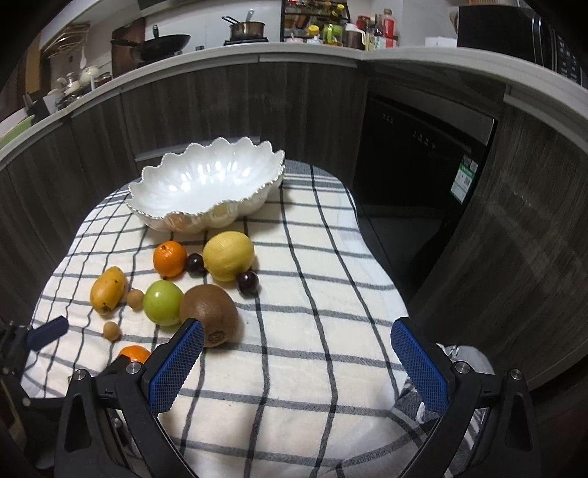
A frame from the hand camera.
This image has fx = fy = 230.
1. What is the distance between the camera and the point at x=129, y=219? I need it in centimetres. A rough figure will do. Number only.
35
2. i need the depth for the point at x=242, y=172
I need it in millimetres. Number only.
431
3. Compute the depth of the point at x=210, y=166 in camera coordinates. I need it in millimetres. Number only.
438
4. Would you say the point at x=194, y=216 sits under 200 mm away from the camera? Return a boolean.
False
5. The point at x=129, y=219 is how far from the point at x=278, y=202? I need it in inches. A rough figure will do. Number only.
12
